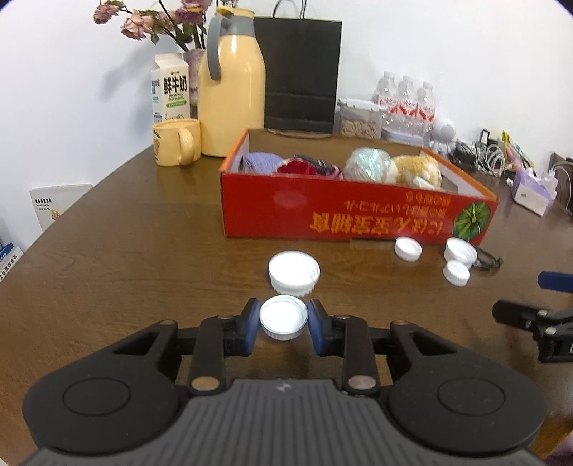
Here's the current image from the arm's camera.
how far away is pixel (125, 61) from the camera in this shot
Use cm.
about 57.0 centimeters
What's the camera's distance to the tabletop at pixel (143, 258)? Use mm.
about 239 millimeters
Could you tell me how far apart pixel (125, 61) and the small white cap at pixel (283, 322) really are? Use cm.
about 87.0 centimeters
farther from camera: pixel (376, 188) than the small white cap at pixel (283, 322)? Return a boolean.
true
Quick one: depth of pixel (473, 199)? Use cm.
about 24.9 centimeters
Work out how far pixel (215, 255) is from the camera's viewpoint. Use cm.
about 25.1 centimeters
